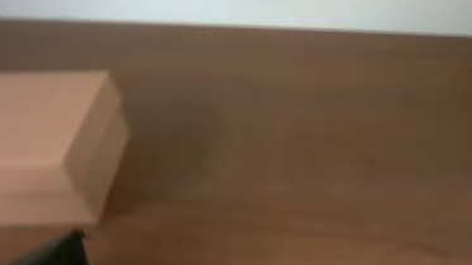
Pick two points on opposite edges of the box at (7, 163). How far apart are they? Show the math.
Real size ≈ 16.3 cm
Edge pixels: (5, 72), (9, 224)
Size in the image = √((9 − 5)² + (224 − 72)²) = 152 px
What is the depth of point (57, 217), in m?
0.42
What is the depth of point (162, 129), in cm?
54.0
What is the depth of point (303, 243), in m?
0.41
